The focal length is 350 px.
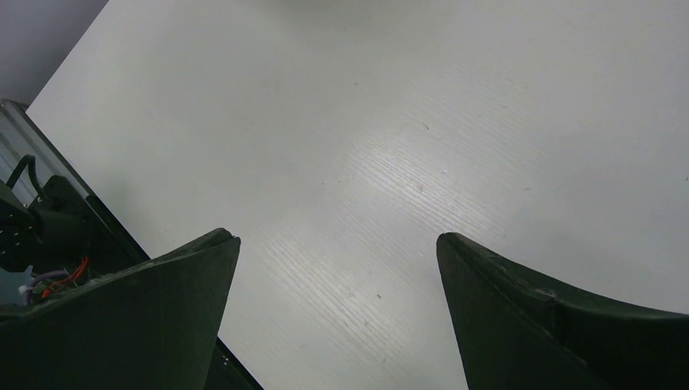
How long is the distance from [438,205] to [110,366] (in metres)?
0.29

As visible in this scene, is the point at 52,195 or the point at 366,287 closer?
the point at 366,287

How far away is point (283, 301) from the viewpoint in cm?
35.3

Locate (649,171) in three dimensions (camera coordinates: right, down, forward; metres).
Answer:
(0.255, -0.018, 0.286)

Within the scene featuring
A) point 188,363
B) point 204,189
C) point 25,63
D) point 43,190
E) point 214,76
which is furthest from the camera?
point 25,63

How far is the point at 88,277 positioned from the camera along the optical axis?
0.42 meters

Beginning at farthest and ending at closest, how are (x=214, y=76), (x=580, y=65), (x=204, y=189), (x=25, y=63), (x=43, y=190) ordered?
1. (x=25, y=63)
2. (x=43, y=190)
3. (x=214, y=76)
4. (x=204, y=189)
5. (x=580, y=65)

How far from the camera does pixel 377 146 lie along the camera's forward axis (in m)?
0.36

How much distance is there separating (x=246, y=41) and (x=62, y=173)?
31.4 cm

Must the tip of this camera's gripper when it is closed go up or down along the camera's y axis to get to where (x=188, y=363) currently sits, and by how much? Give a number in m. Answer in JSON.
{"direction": "down", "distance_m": 0.032}

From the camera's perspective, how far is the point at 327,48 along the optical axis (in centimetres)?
39.6

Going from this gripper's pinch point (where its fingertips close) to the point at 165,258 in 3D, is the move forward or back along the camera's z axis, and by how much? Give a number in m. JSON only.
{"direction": "back", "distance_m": 0.045}

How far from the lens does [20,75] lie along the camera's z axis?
537 mm

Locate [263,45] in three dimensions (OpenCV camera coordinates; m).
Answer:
(-0.094, -0.178, 0.421)

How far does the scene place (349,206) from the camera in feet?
1.16

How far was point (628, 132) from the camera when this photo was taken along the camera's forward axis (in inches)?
11.66

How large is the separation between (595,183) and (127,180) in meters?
0.51

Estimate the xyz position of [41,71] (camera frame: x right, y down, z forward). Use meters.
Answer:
(-0.475, -0.193, 0.549)

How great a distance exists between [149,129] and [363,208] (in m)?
0.30

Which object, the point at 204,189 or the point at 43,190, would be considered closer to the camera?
the point at 204,189

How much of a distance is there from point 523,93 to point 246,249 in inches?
12.48

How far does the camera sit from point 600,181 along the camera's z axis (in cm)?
29.5

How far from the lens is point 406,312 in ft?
1.04

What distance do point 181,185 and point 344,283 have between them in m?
0.23

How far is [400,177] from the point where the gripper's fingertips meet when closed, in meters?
0.21

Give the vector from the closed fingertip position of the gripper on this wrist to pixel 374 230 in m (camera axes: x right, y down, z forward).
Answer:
(0.034, 0.017, 0.192)

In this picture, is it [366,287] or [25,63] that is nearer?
[366,287]
